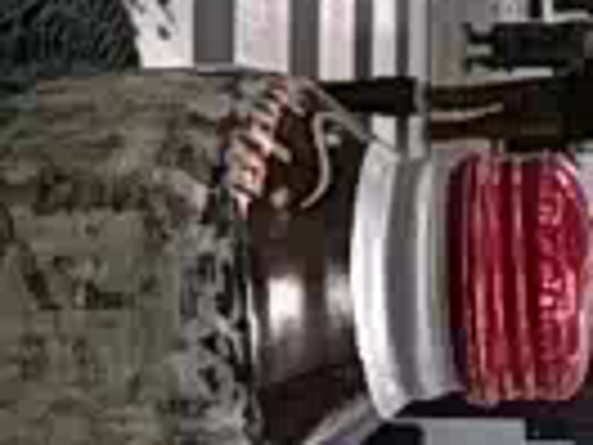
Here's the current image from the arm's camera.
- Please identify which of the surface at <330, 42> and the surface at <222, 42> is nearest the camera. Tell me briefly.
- The surface at <222, 42>, I think.
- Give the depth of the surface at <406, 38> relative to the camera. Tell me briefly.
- Estimated at 19.1ft.
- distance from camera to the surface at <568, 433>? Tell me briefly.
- It's roughly 4.4ft from the lens.
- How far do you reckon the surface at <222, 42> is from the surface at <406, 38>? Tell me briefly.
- That's roughly 9.1ft.
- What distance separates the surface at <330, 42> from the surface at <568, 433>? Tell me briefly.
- It's about 10.4ft.
